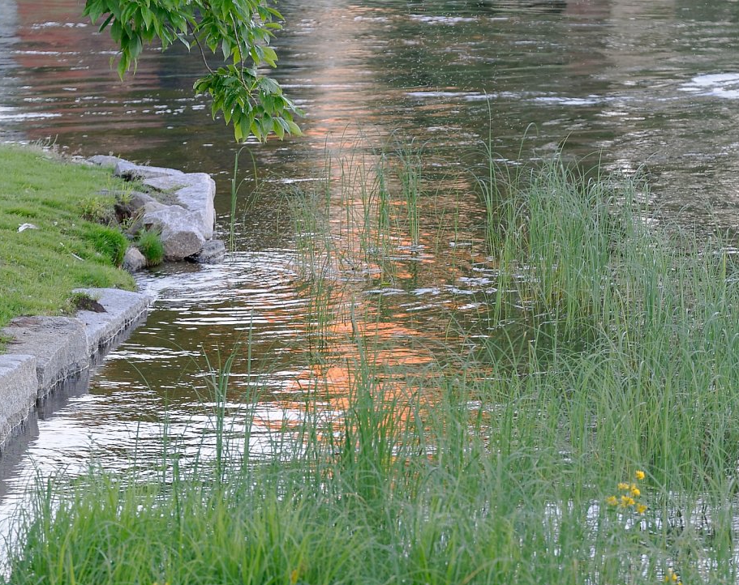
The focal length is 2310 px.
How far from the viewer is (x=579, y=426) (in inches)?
421

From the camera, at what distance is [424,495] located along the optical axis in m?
9.17

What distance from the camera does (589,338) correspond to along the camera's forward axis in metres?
16.7

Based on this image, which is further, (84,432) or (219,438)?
(84,432)

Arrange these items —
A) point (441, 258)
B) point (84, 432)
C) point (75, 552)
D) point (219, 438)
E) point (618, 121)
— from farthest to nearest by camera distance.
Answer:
point (618, 121)
point (441, 258)
point (84, 432)
point (219, 438)
point (75, 552)

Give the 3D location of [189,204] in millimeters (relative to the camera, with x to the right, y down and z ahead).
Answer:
(-1825, -892, 23404)

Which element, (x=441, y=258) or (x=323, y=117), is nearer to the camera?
(x=441, y=258)

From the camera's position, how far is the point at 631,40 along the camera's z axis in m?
50.0

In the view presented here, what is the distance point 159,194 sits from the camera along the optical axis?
2427cm

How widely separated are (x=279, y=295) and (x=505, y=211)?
2.51 metres

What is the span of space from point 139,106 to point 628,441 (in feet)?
94.0

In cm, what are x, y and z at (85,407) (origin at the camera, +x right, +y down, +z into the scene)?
(-181, 74, 1469)

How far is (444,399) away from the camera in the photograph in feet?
33.4

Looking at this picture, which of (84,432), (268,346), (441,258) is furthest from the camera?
(441,258)

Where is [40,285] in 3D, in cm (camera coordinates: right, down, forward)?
(-248, -5, 1745)

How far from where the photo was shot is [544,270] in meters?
18.2

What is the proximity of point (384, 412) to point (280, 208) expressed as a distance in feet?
46.7

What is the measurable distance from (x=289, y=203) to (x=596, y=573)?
40.9 feet

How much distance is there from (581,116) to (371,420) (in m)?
24.5

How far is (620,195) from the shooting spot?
19.2 metres

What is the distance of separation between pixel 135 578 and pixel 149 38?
5266mm

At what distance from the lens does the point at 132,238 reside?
22.0 meters

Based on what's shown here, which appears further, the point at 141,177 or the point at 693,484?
the point at 141,177
